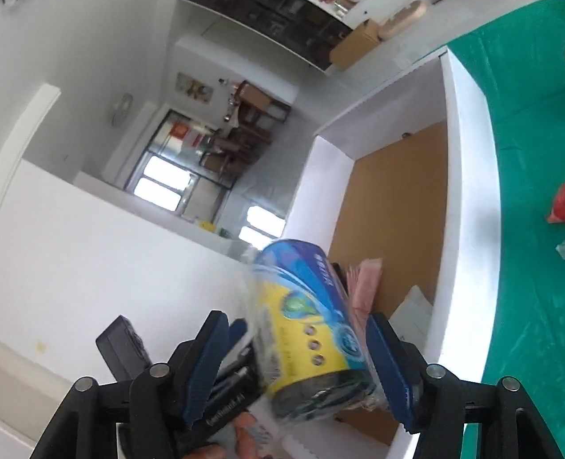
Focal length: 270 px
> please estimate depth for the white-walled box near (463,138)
0.184 m
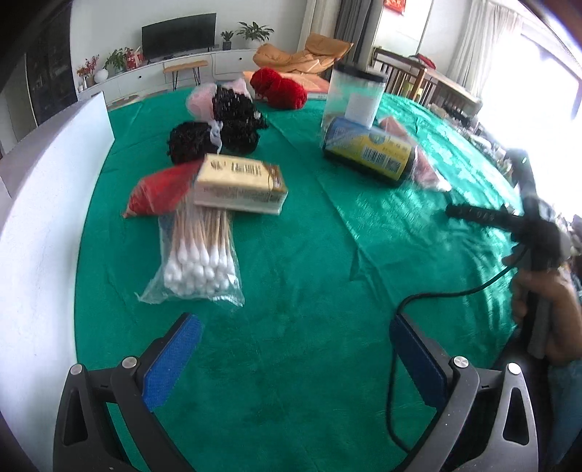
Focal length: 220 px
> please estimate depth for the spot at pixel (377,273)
0.179 m
